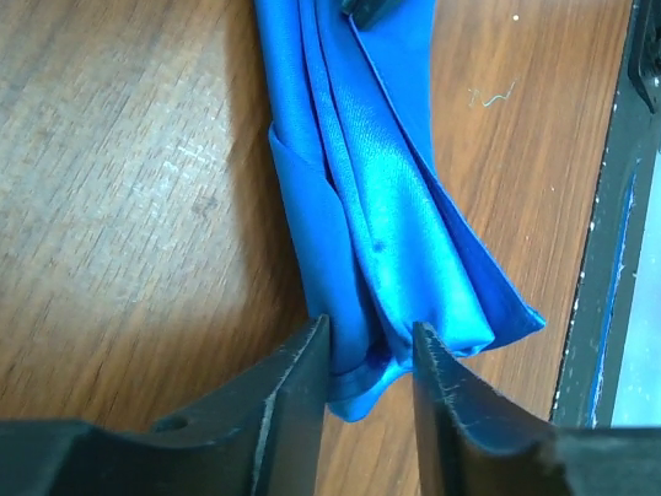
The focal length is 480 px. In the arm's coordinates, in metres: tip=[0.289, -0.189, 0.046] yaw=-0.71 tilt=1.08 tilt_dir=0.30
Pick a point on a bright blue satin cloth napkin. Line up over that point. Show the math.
Bright blue satin cloth napkin: pixel (390, 254)
Going straight down, the gripper lands at: (345, 326)
Error right in the image ≈ 0.019 m
Error up in the image ≈ 0.023 m
Image right, in the arm's axes = (cos(yaw), sin(yaw)) = (cos(-0.71), sin(-0.71)) = (0.758, -0.652)
Image up, in the arm's axes = (-sin(yaw), cos(yaw)) = (0.652, 0.758)
Move = error right · image right + error up · image up = 0.019 · (0.758, -0.652) + 0.023 · (0.652, 0.758) = (0.029, 0.005) m
Target = tip + move = (0.289, -0.189) + (0.029, 0.005) = (0.318, -0.184) m
Distance to move = √(0.029² + 0.005²) = 0.029 m
Already lined up (within 0.02 m)? 0.029 ≥ 0.02, so no
